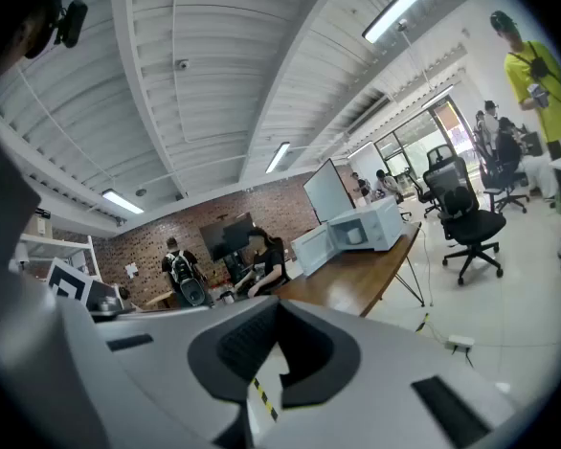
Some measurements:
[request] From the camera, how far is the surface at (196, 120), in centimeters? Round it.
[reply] 158 cm
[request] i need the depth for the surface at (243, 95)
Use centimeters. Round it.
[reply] 153 cm
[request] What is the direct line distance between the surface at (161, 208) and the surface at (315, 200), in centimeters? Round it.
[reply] 363 cm
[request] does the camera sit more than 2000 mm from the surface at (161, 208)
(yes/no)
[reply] yes
